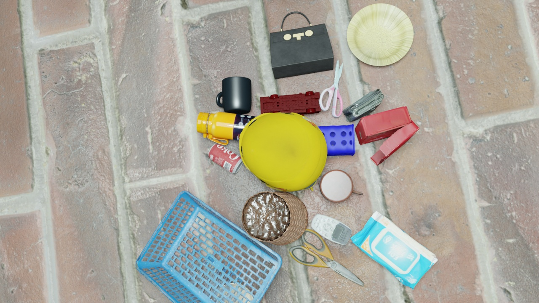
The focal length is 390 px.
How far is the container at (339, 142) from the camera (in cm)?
108.2
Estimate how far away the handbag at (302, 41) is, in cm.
114.4
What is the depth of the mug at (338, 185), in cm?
105.6
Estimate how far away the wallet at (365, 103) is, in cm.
105.9
